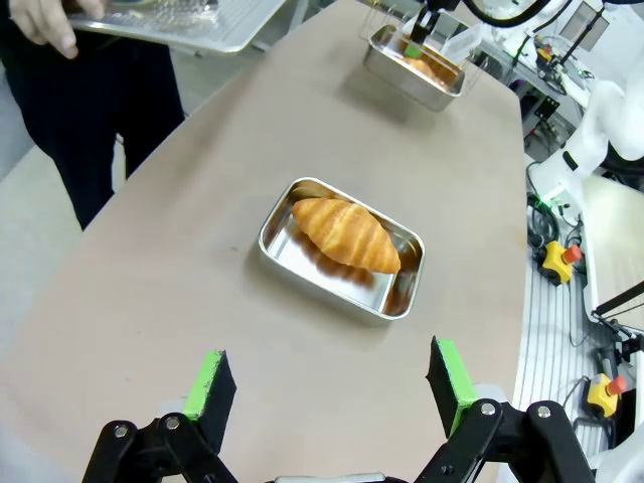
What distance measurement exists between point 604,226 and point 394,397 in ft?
3.306

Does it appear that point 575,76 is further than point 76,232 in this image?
Yes

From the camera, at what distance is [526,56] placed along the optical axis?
1.590 m

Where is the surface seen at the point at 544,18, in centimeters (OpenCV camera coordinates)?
(113.0, -115.7, 134.0)

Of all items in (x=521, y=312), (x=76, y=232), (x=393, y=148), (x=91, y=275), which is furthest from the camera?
(x=76, y=232)

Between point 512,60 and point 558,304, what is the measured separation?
4.769 ft

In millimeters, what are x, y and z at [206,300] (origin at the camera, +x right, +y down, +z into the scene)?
(-125, 58, 381)

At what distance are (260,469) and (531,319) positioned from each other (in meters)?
0.652

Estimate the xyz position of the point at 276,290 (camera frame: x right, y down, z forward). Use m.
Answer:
(-0.052, 0.050, 0.413)

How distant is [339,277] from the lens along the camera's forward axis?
44.7 cm

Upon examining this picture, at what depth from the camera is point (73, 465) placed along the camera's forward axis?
0.823 feet

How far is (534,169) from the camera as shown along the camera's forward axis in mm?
923

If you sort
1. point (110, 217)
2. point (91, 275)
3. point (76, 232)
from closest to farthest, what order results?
point (91, 275)
point (110, 217)
point (76, 232)

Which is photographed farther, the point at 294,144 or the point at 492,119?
the point at 492,119

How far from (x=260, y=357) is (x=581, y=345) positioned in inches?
31.28

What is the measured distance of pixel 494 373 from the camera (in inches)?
17.65

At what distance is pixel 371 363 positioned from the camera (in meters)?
0.404

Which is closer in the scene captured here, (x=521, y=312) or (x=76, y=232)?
(x=521, y=312)

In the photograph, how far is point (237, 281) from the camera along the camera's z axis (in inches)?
15.88

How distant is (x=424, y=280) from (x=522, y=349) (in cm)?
35.9

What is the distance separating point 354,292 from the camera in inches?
17.45

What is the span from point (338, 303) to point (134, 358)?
0.231m

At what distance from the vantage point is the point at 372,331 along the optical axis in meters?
0.425
